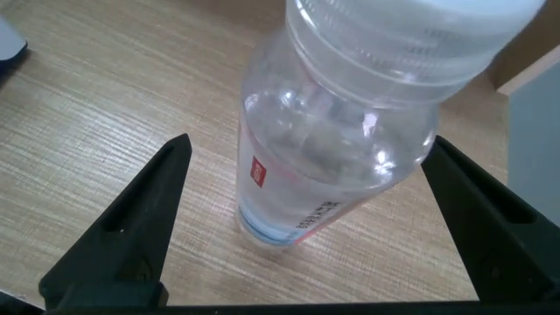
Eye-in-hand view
**Which object has the greater depth, the point at <222, 214> or the point at <190, 47>?**
the point at <190, 47>

**For the point at <497, 116> and the point at <222, 210>, whose distance to the camera is larger?**
the point at <497, 116>

**The point at <190, 47> from the point at <497, 116>, distance? Answer in cm.**
33.1 cm

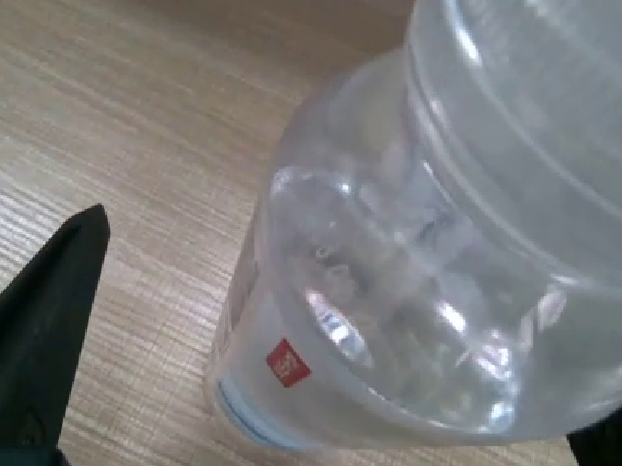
**Which object has the greater depth, the point at <194, 352> or the point at <80, 93>?**
the point at <80, 93>

**For the point at <198, 277> and the point at <176, 74>, whose distance to the camera is larger?**
the point at <176, 74>

**The point at <198, 277> from the point at <176, 74>, distance? Answer in cm.**
11.8 cm

